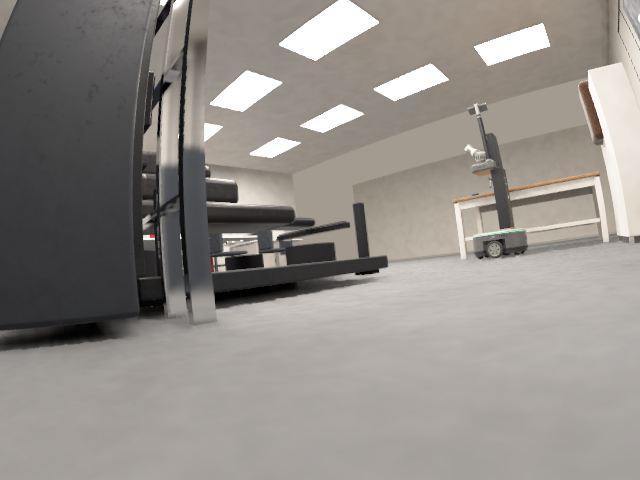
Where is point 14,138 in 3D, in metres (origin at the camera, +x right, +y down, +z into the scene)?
(-0.793, -0.263, 0.577)

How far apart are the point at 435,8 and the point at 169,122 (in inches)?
154.16

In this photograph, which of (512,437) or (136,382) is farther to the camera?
(136,382)

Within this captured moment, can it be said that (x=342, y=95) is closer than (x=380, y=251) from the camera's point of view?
Yes

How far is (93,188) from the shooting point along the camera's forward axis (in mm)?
742

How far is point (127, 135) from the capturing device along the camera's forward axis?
2.693 feet

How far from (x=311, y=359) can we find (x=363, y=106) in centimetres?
655.7

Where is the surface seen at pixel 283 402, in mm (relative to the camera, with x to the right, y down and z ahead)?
(-41, 183, 343)

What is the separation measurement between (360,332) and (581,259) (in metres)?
1.523

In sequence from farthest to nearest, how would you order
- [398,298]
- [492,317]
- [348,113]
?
[348,113]
[398,298]
[492,317]

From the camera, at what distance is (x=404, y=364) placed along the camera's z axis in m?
0.429

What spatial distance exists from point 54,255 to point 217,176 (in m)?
8.731

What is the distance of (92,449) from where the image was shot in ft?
0.691

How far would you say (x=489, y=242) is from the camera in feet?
9.975

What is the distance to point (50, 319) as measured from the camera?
0.621 metres

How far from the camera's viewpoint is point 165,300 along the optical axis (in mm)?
1128

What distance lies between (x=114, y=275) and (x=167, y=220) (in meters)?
0.434

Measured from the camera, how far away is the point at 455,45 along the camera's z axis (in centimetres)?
420.3

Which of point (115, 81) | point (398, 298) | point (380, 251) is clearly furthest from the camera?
point (380, 251)

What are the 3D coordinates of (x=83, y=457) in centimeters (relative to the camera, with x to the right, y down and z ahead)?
(-20.6, 18.9, 19.4)

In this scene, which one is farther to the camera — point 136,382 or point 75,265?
point 75,265

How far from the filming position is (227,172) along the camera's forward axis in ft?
30.023

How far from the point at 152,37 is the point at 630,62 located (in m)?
5.593
